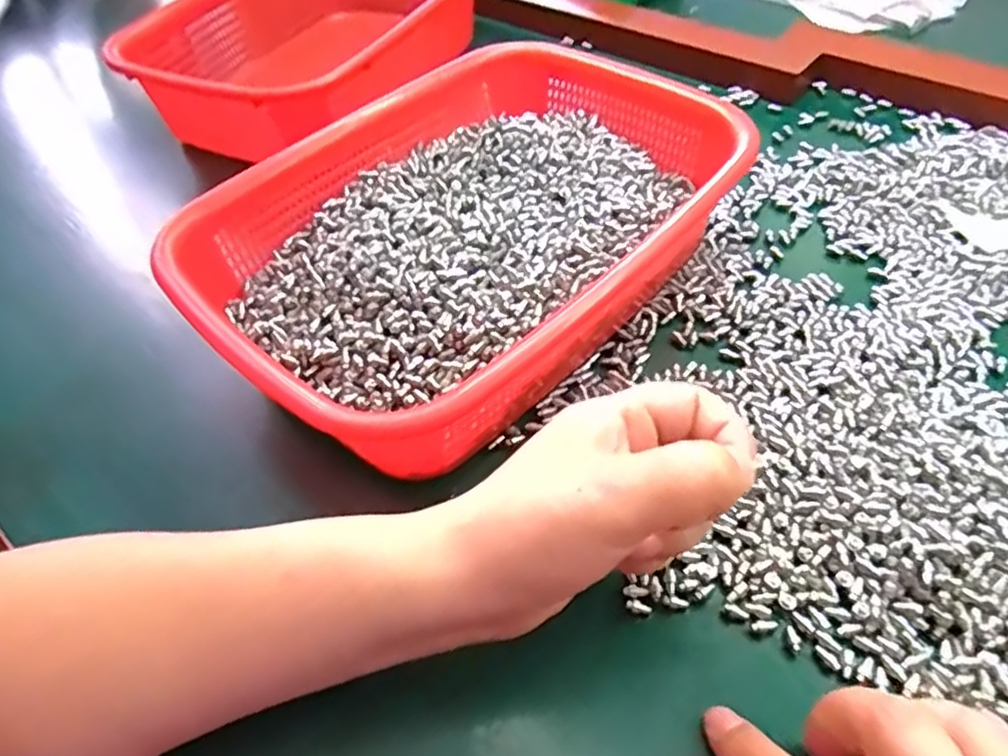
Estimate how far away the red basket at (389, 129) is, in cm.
36.0
